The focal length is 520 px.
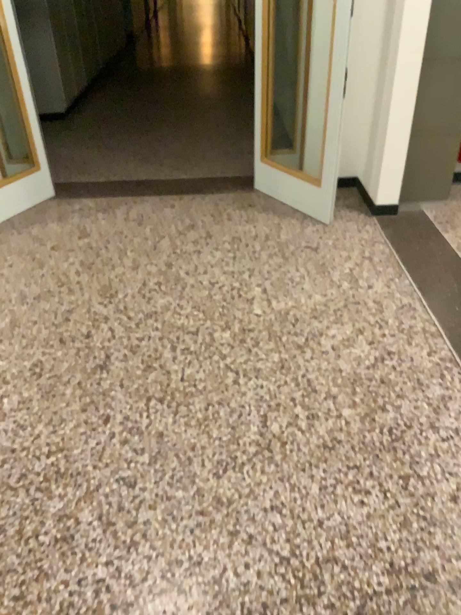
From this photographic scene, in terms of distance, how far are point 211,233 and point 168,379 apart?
1.55 m

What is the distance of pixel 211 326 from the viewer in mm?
2873

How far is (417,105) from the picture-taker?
142 inches

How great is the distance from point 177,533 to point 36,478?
642 millimetres

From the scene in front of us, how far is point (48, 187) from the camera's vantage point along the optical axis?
4.34 metres

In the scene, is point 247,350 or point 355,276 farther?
point 355,276

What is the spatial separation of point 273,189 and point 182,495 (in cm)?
283

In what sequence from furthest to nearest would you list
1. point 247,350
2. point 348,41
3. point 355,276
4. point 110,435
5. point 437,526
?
point 348,41 > point 355,276 > point 247,350 > point 110,435 > point 437,526

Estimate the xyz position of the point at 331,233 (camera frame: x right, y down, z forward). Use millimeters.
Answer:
(735, -489, 3732)

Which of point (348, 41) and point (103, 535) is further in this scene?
point (348, 41)

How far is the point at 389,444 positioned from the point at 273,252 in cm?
169

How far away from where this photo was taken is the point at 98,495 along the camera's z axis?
201 centimetres

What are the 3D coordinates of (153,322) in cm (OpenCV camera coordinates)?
(-43, 12, 292)

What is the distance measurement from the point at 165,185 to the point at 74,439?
2824 millimetres

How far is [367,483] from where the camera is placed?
2.02 metres

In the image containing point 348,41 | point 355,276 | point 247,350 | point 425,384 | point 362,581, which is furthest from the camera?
point 348,41

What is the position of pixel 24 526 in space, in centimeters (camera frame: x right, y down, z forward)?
(-76, 83, 192)

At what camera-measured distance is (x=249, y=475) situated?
207 cm

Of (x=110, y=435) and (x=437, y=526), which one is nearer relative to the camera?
(x=437, y=526)

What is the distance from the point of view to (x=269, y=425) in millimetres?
2279

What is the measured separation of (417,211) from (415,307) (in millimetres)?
1340

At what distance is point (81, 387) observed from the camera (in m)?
2.51

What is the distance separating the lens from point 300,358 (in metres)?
2.64
